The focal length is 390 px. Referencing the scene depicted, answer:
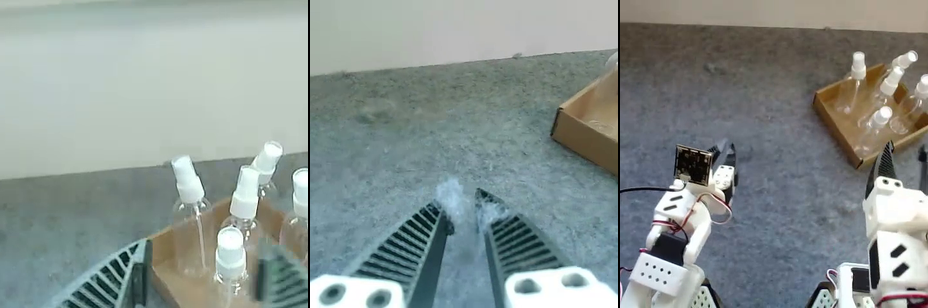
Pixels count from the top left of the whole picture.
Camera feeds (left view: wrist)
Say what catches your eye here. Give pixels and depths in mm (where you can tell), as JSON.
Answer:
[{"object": "box", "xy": [188, 302]}, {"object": "pale wall", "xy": [156, 78], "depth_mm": 514}]

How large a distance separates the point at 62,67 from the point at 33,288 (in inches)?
10.37

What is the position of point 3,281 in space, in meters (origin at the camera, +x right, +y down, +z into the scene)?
(-0.164, 0.139, 0.440)

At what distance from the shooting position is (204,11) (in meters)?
0.467

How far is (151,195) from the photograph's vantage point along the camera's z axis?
1.738 feet

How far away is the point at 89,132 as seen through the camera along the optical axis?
0.558 metres

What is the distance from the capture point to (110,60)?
1.645ft

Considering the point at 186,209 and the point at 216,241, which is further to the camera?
the point at 216,241

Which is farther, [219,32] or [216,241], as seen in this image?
[219,32]

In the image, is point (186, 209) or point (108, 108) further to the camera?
point (108, 108)

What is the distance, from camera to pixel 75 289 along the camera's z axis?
0.305ft

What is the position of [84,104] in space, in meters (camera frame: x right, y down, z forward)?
(-0.092, -0.064, 0.535)

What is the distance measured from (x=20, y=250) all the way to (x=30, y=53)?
0.773 feet

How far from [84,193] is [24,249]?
0.110 m

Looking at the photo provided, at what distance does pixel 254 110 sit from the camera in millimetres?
539

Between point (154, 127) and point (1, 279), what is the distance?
0.873 ft

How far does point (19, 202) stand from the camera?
54.7 centimetres

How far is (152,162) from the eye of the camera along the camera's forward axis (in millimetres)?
586
